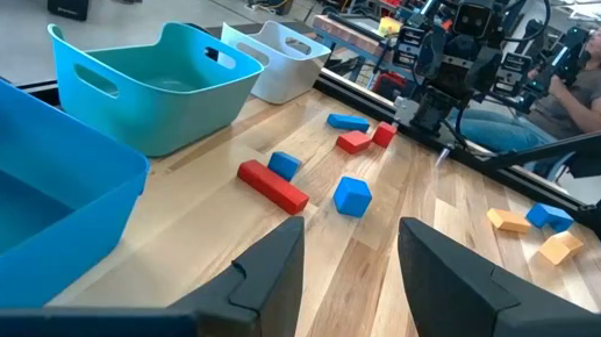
the red bar at (x=263, y=179) left/right of gripper	left
the red bar at (x=263, y=179) forward offset from the jaw tips along the approach axis	255mm
the blue block at (x=352, y=196) along-axis offset from the fingertips	269mm
